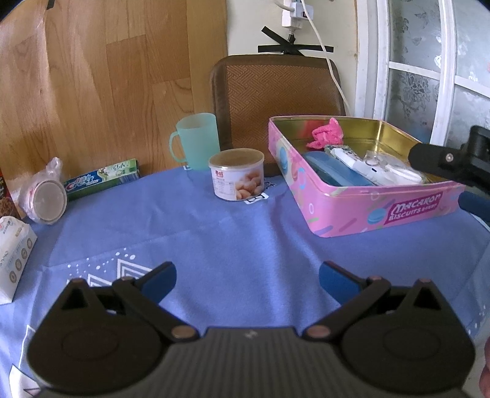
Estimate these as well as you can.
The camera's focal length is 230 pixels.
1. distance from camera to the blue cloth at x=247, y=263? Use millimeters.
In camera coordinates, the blue cloth at x=247, y=263 has a depth of 235 mm.
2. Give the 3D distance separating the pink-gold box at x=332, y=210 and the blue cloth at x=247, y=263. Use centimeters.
Taking depth into account, the pink-gold box at x=332, y=210 and the blue cloth at x=247, y=263 are 10.7 cm apart.
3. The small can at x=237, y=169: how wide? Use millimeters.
A gripper closing on the small can at x=237, y=169 needs an opening of about 75 mm.
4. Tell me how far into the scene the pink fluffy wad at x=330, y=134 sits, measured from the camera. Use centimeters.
The distance from the camera to the pink fluffy wad at x=330, y=134 is 43.7 cm.
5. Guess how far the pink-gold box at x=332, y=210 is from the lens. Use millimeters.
The pink-gold box at x=332, y=210 sits 237 mm from the camera.
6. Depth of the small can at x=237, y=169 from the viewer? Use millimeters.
The distance from the camera to the small can at x=237, y=169 is 310 mm.
